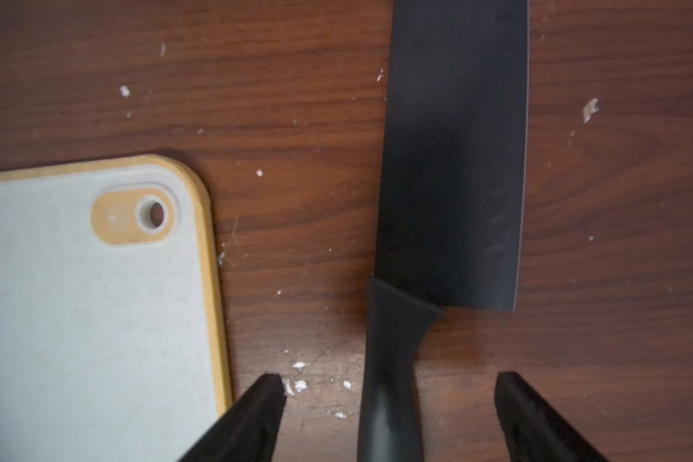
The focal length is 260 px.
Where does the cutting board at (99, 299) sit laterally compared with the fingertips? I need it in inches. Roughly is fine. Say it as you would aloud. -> Left: six inches
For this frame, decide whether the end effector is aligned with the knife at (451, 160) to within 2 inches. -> No
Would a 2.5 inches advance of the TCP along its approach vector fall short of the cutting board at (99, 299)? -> No
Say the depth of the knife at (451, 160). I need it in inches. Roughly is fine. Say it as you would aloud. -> Five inches
